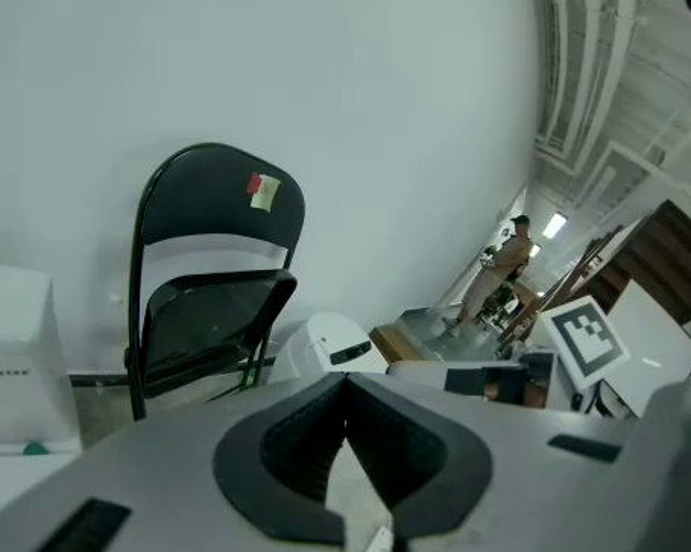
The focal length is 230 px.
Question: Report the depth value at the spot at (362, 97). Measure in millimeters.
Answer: Approximately 534 millimeters.

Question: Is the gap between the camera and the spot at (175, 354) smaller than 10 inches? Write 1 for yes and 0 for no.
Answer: 0

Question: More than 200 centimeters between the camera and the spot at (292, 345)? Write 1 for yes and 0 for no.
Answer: 0

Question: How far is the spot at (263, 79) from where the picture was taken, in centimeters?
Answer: Approximately 37.2 centimeters.

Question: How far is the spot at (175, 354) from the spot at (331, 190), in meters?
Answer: Approximately 0.660 meters.

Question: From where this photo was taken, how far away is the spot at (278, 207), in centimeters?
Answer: Approximately 54.5 centimeters.

